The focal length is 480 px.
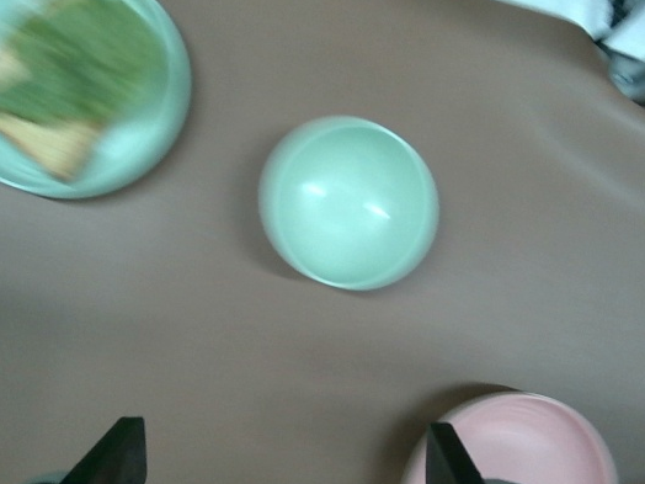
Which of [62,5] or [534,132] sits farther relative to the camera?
[534,132]

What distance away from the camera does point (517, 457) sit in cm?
42.0

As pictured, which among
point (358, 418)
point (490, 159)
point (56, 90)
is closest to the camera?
point (56, 90)

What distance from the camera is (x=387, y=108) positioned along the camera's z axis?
0.45 meters

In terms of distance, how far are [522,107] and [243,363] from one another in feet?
1.16

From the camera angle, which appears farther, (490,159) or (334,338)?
(490,159)

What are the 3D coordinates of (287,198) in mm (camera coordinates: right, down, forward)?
(-29, -35, 401)

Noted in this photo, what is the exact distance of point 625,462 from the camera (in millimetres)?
448

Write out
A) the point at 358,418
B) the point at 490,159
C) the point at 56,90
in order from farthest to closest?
the point at 490,159 → the point at 358,418 → the point at 56,90

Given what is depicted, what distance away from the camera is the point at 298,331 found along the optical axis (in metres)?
0.42

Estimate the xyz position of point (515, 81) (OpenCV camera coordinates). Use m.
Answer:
(0.184, -0.153, 0.464)

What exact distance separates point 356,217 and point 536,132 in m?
0.20

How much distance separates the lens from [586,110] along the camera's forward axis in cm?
47.2

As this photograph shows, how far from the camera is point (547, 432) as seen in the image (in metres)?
0.42

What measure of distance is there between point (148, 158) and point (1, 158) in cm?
11.9

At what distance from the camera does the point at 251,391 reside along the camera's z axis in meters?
0.41

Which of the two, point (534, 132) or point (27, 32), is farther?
point (534, 132)

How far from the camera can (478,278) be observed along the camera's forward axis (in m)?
0.45

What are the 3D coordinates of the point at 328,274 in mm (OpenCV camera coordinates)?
(5, 27, 399)

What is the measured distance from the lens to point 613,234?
466 mm

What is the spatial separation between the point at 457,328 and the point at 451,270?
0.05 metres

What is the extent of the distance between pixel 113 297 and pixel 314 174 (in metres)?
0.20

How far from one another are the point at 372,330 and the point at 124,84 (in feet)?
0.97
